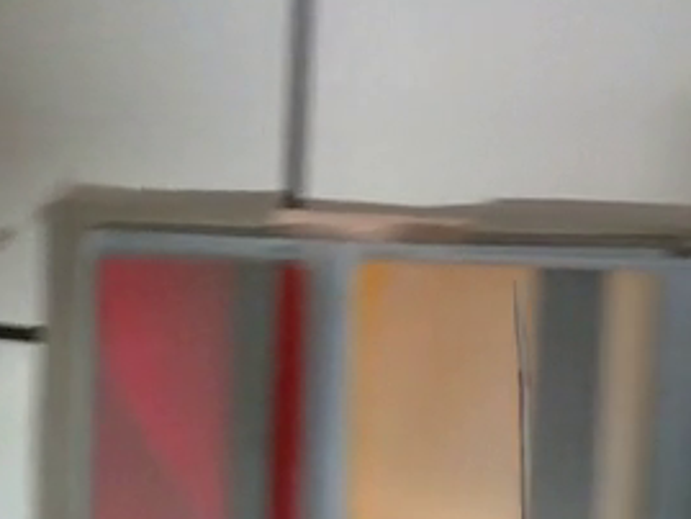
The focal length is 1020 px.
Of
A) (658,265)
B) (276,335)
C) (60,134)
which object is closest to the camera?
(658,265)

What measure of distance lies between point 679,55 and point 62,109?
138 millimetres

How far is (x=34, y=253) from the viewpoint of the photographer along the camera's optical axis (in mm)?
242

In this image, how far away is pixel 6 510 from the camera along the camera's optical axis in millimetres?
246

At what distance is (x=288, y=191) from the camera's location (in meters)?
0.20

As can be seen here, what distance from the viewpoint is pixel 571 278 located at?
15.5 cm

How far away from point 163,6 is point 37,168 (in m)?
0.05

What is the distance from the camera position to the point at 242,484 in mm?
191

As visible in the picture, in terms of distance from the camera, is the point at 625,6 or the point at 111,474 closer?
the point at 625,6

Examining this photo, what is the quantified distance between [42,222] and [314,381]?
3.50 inches

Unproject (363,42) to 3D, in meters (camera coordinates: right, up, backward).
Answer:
(0.004, 0.039, -0.193)

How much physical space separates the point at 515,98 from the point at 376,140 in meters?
0.03

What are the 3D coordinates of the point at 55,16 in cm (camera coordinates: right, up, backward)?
(-6.1, 5.1, -24.0)

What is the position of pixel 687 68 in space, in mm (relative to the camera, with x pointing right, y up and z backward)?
(53, 30, -157)

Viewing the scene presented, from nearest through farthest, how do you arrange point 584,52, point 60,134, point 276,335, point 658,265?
1. point 658,265
2. point 584,52
3. point 276,335
4. point 60,134

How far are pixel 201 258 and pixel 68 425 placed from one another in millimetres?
57

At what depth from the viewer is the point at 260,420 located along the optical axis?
7.46 inches

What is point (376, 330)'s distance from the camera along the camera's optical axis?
6.90 inches

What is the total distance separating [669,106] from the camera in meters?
0.16

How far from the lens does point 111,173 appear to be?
0.750 ft

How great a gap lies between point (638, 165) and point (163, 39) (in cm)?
10.7

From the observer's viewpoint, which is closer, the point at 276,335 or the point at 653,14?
the point at 653,14

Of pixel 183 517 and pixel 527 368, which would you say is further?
pixel 183 517
